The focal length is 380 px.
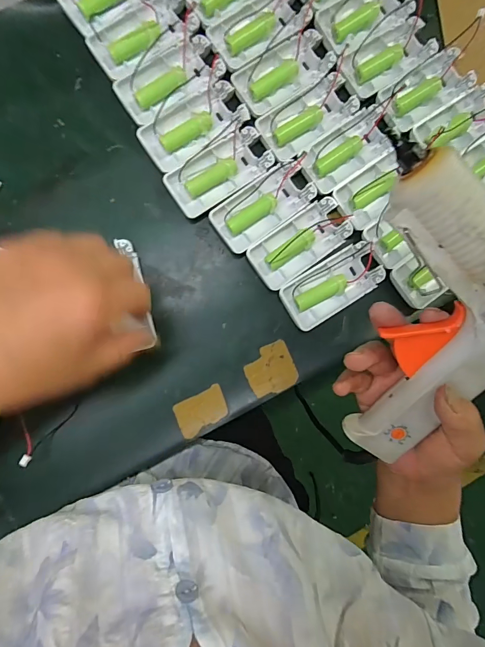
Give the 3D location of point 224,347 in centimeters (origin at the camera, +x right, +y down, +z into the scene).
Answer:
(-1.6, 2.1, 34.1)

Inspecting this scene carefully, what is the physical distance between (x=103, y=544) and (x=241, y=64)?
0.389 meters

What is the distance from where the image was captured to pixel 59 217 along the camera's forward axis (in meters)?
0.327

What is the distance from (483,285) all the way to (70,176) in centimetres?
33.0

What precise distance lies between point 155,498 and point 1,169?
303mm

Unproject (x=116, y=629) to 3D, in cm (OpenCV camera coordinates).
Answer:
(-6.5, 15.8, 19.4)

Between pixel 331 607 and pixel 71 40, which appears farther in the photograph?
pixel 71 40

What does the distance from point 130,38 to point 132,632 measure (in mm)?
430

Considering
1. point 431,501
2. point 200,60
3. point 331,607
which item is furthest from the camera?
point 200,60

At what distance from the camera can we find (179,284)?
1.105 feet

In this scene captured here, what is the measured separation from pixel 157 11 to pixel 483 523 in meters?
1.494

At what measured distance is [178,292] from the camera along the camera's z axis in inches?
13.29

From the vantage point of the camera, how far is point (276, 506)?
265 mm

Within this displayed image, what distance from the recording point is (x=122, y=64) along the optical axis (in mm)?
333

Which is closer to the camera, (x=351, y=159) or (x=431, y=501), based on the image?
(x=431, y=501)

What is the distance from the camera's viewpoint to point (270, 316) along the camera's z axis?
343mm

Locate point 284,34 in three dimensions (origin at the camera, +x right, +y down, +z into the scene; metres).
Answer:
(0.038, -0.261, 0.341)

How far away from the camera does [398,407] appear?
10.36 inches

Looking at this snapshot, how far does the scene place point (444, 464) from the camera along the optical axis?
0.883ft

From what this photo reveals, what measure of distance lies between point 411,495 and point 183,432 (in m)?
0.197

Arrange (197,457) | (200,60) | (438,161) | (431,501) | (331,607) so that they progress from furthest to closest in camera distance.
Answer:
(197,457)
(200,60)
(431,501)
(331,607)
(438,161)

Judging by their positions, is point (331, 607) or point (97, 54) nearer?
point (331, 607)

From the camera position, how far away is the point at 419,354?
25.3cm
